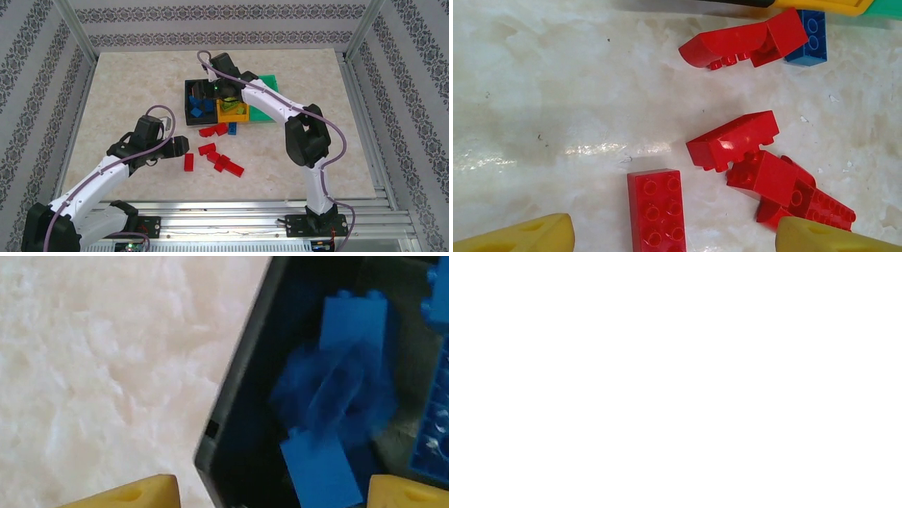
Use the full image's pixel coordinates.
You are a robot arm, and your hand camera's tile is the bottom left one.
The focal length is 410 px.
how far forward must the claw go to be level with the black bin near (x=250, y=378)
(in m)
Around 0.086 m
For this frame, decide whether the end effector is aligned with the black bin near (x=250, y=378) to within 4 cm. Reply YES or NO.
YES
